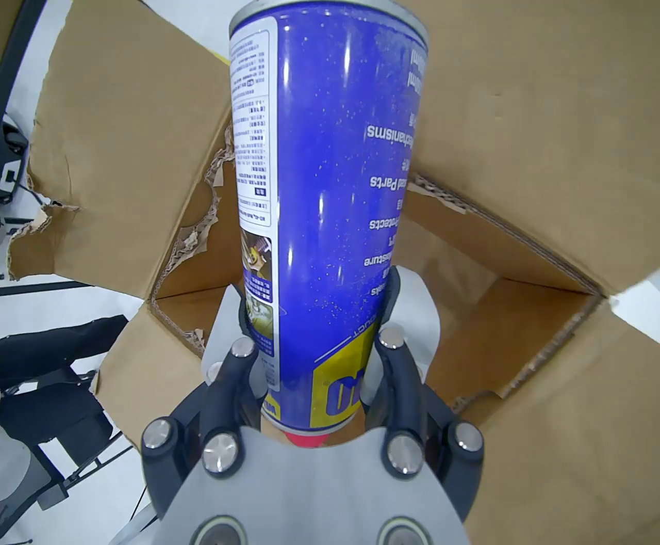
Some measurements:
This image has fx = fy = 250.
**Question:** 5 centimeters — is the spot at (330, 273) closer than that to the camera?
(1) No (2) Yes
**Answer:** 1

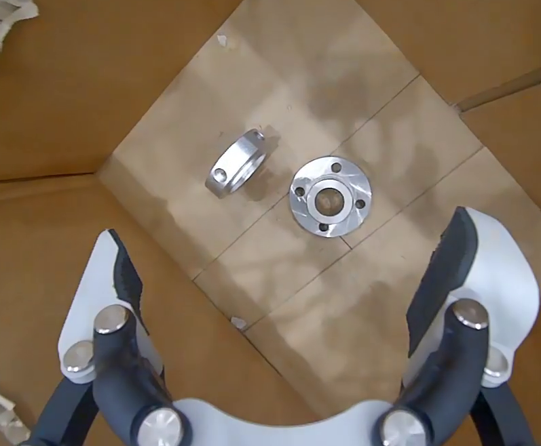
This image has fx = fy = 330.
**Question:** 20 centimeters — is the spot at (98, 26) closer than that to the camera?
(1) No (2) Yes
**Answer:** 2

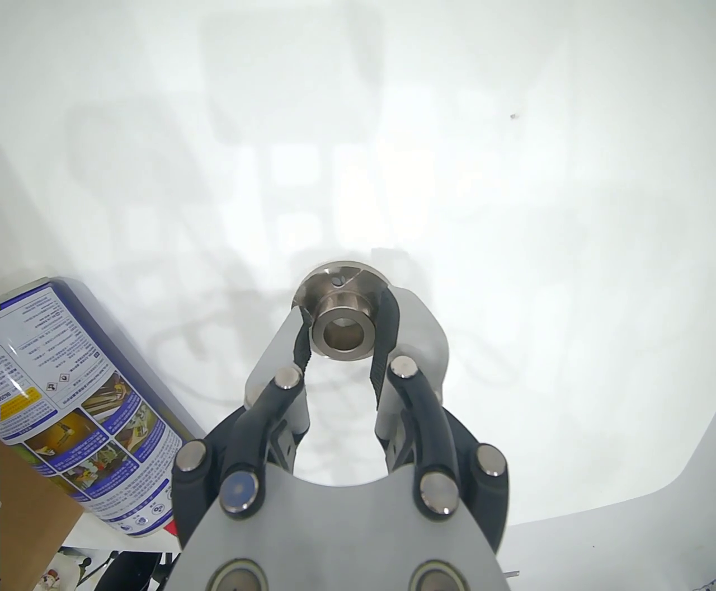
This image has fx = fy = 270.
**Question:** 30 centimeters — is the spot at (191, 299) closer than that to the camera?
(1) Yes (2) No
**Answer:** 1

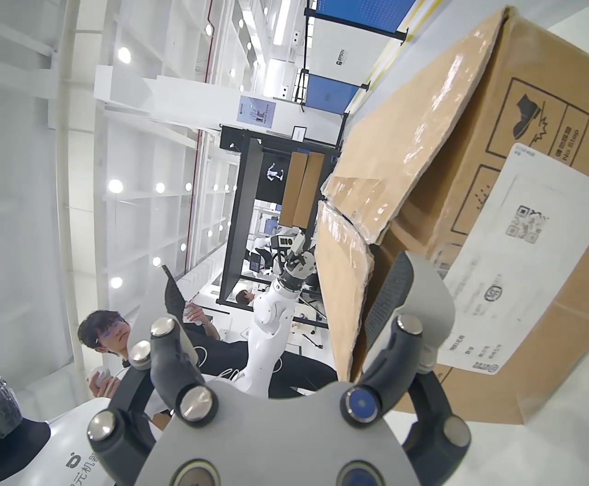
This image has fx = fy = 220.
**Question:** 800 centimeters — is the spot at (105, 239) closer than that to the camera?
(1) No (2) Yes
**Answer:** 2

